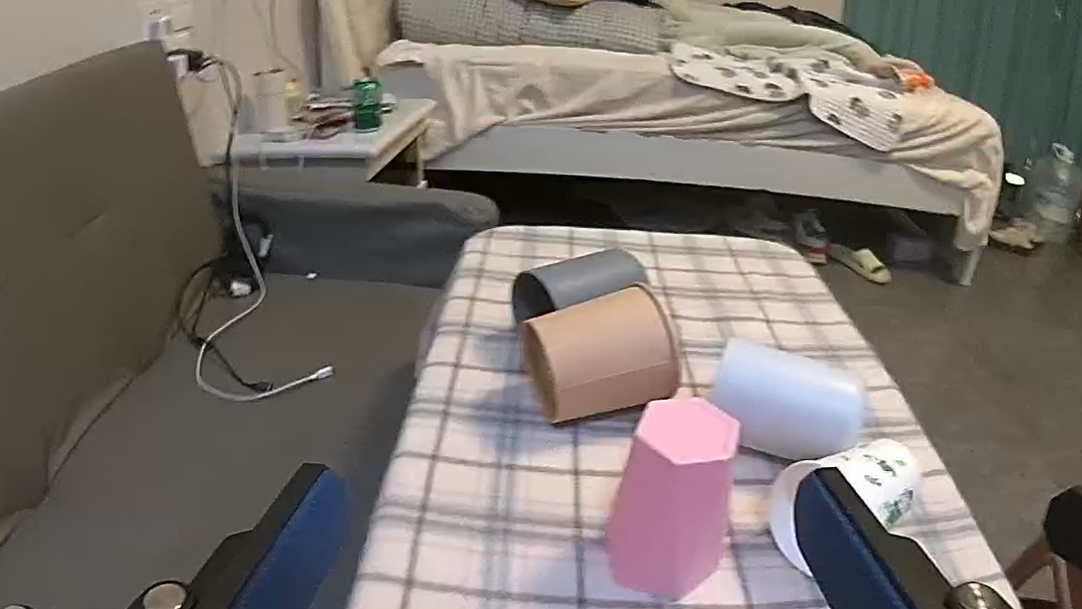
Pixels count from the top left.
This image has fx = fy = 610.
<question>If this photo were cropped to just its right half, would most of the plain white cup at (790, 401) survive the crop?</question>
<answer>Yes</answer>
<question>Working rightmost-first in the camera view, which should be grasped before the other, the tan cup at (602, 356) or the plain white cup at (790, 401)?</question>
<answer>The plain white cup</answer>
